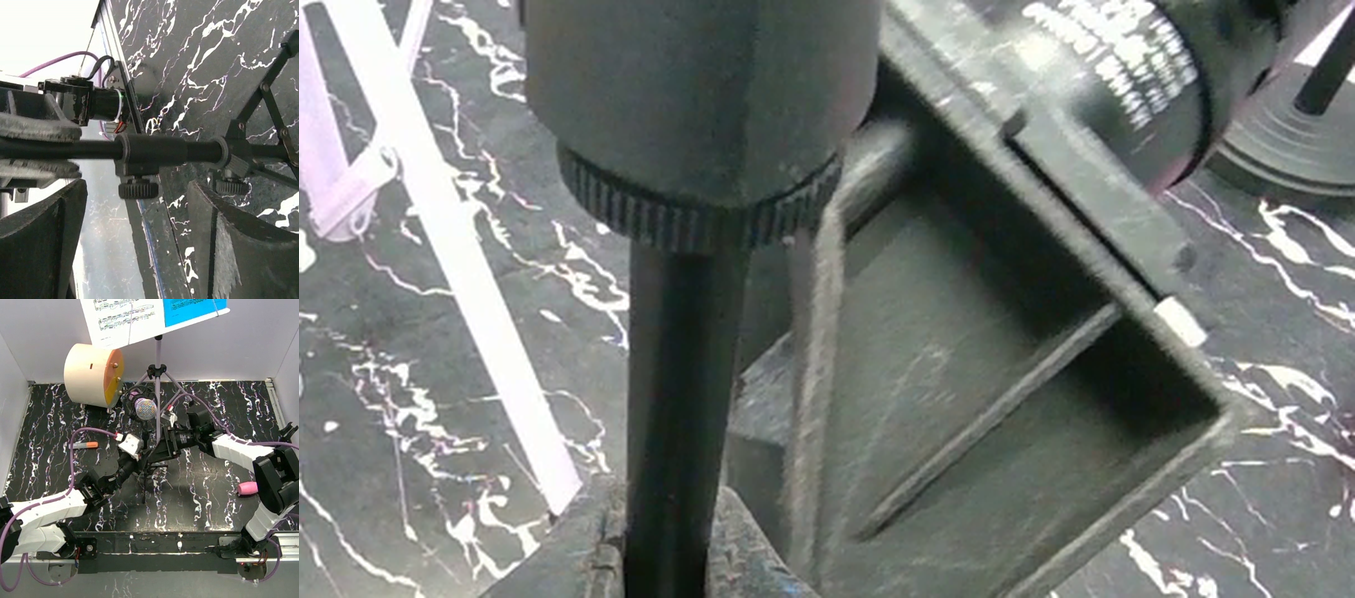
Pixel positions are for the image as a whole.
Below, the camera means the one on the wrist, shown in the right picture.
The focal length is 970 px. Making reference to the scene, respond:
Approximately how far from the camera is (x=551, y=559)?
10.4cm

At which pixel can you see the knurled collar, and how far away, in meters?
(699, 219), 0.071 meters

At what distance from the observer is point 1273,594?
37.5 cm

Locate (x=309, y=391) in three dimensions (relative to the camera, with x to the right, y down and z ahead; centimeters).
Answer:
(-20.9, 3.6, 36.2)

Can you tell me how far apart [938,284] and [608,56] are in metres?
0.092

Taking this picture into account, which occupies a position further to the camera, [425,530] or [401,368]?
[401,368]

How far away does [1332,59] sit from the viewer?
1.757 ft

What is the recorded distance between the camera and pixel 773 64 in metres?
0.065

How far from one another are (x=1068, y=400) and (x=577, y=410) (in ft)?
0.874

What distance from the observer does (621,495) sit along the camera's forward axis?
132 mm

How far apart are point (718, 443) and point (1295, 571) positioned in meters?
0.353

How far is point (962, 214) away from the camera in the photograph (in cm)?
15.1

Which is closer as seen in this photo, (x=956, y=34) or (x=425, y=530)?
(x=956, y=34)

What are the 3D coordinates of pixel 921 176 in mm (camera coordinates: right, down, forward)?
(13, -18, 151)

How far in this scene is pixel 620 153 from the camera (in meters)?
0.069

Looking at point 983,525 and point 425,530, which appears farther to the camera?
point 425,530

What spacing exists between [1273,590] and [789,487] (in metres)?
0.303

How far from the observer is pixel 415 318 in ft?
1.301
